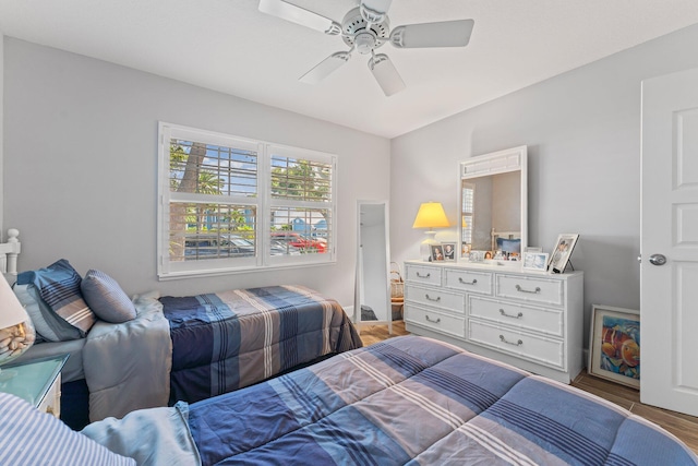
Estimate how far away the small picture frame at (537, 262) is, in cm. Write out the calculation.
Endpoints: (523, 261), (548, 261)
Actual size ≈ 21.4 cm
Size in the image = 548 − 523 = 25 px
Focal length ≈ 300 px
Distance = focal length × actual size / size in the image = 300 × 21.4 / 25 = 256.8 cm
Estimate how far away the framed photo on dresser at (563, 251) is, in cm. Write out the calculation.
Endpoints: (570, 233), (554, 273)
Actual size ≈ 34.8 cm
Size in the image = √((570 − 554)² + (273 − 233)²) = 43 px
Distance = focal length × actual size / size in the image = 300 × 34.8 / 43 = 242.8 cm
